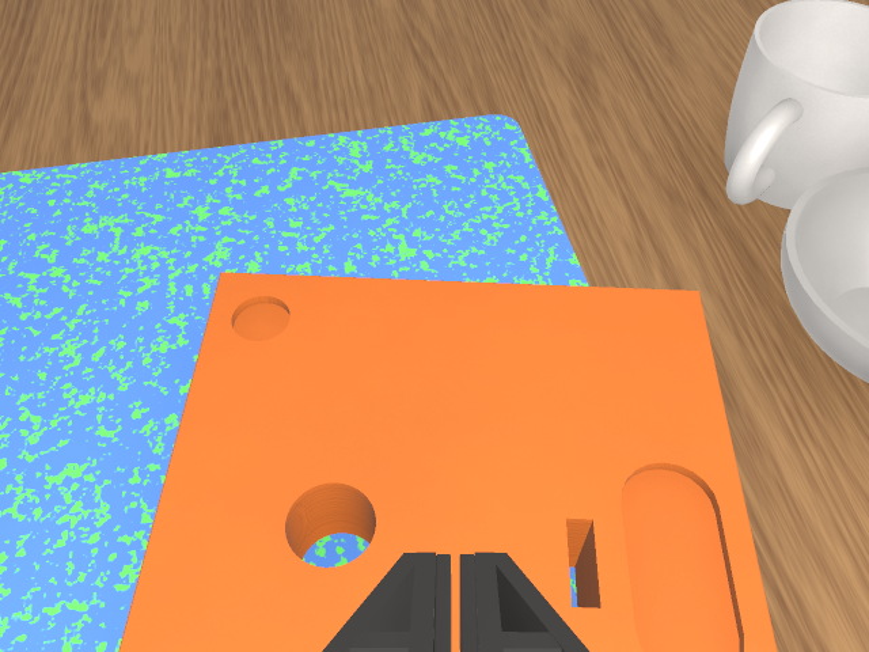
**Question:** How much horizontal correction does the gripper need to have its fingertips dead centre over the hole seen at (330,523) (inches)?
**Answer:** 3in

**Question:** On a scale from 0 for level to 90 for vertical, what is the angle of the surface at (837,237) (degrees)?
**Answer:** 49°

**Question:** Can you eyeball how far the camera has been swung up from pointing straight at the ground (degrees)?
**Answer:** 38°

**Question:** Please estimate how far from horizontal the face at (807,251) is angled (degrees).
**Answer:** 52°

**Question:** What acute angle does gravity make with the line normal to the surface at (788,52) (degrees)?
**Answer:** 87°

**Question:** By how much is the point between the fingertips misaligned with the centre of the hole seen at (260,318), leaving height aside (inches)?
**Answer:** 6in

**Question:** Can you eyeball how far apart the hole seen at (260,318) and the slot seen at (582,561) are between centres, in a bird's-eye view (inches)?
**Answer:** 5in

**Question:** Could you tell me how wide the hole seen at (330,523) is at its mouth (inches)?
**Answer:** 1in

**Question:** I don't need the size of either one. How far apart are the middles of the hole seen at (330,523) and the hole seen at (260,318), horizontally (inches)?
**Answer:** 3in

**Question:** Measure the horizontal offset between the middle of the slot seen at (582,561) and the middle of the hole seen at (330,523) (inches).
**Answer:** 3in

